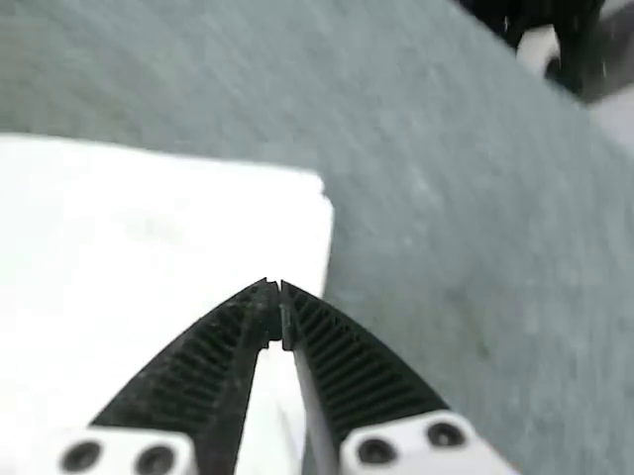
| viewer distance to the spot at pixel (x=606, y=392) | 9.9 inches |
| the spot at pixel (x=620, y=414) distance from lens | 10.0 inches |
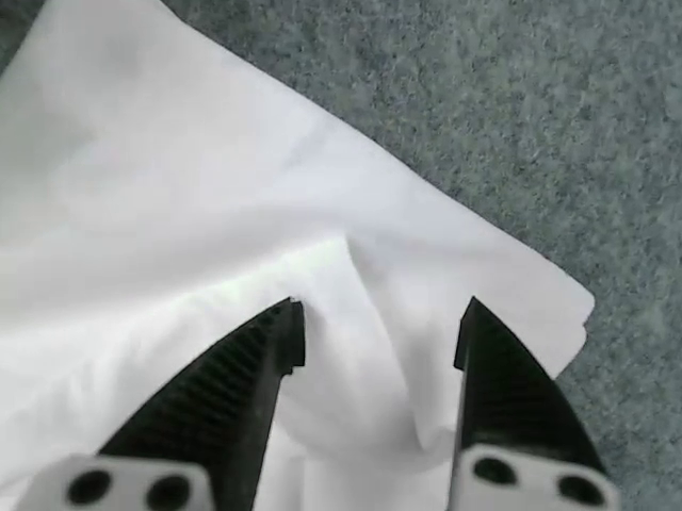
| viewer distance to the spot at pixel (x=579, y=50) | 6.6 inches |
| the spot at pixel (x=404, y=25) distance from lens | 6.0 inches |
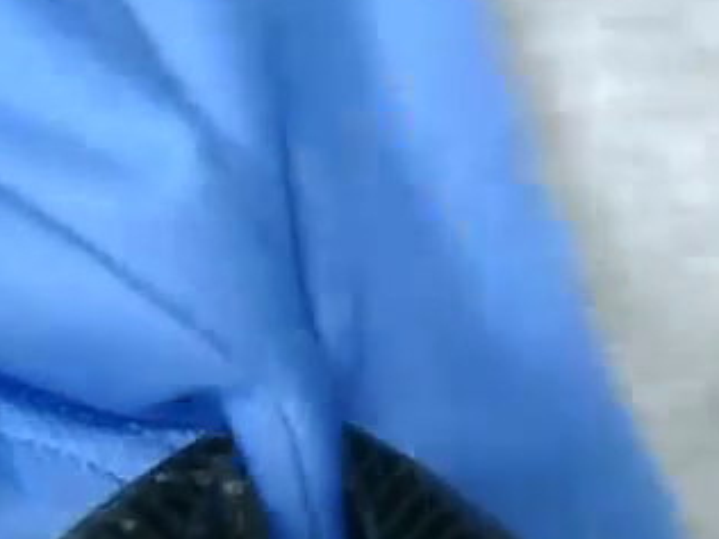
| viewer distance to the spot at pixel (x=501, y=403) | 5.4 inches |
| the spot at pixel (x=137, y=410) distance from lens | 5.4 inches |
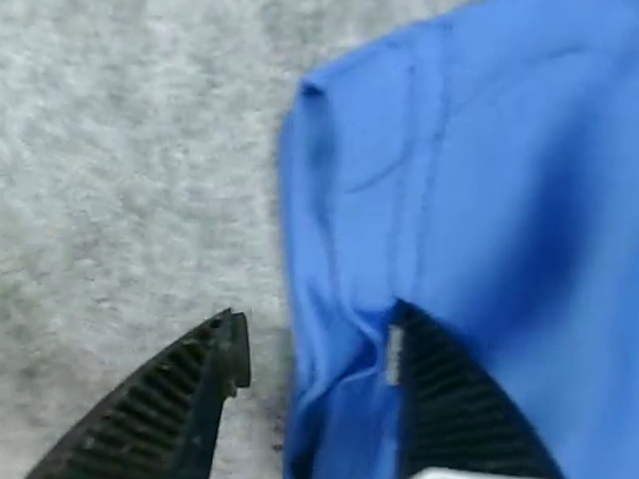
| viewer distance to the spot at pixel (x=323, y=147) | 4.1 inches |
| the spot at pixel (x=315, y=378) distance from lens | 4.6 inches |
